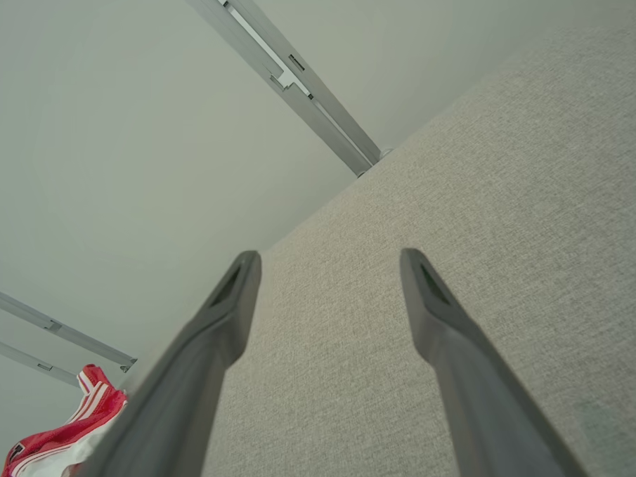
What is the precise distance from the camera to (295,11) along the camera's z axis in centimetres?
57.5

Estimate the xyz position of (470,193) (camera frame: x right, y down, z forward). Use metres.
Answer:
(0.118, -0.035, 0.268)

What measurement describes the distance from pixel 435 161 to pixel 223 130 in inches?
19.31

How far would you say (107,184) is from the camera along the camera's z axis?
0.762 metres

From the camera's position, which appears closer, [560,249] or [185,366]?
[185,366]

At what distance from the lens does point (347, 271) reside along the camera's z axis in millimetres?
314

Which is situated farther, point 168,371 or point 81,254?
point 81,254

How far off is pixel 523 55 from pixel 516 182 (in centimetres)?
20.5

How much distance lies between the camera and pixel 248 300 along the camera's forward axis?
94mm

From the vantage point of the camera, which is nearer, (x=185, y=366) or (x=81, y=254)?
(x=185, y=366)

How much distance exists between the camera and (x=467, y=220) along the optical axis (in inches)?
9.93

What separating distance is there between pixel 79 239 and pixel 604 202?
100.4cm

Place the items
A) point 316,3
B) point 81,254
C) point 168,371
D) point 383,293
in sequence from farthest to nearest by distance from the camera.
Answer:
point 81,254, point 316,3, point 383,293, point 168,371

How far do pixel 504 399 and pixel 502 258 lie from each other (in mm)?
172

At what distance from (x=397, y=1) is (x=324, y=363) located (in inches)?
23.17

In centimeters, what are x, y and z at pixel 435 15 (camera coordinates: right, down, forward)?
(20.0, -38.0, 57.6)

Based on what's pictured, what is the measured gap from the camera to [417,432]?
0.618 ft

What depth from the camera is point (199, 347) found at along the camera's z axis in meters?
0.074

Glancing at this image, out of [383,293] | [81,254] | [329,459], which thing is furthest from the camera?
[81,254]

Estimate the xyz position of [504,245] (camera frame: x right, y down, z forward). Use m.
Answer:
(0.118, 0.004, 0.218)

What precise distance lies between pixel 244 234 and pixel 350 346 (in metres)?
0.629

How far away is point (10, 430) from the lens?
892 millimetres

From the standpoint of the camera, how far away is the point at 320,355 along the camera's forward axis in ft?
0.892
